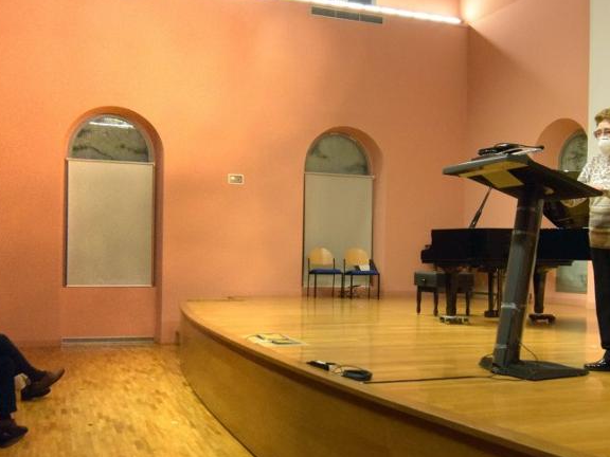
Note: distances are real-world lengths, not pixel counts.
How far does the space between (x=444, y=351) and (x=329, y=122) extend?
5.77 meters

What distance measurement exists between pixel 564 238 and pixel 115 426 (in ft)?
12.8

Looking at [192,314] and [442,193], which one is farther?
[442,193]

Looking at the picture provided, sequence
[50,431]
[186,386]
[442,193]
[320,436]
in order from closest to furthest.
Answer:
[320,436], [50,431], [186,386], [442,193]

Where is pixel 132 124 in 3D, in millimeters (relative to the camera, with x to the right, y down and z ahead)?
(-2140, -1281, 8728)

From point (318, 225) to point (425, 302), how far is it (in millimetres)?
1804

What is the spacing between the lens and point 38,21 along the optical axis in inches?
320

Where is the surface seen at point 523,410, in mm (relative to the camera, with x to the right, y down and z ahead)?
(769, 651, 2551)

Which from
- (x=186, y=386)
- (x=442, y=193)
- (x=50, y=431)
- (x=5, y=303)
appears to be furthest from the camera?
(x=442, y=193)

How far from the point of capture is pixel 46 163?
26.6 ft

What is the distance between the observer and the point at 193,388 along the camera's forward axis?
5835mm

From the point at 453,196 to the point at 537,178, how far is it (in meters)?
7.55

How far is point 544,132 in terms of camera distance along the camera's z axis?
9.12 m

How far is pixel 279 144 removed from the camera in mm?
9238

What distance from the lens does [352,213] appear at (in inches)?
386

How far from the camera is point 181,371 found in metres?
6.70

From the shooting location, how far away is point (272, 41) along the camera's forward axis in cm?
925

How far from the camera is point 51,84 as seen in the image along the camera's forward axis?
815 centimetres

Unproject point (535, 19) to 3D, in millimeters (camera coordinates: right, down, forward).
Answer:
(2846, -2593, 9249)

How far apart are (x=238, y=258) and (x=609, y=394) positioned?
6.38 metres

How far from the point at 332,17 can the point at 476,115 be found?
2.46 meters

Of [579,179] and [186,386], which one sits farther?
[186,386]
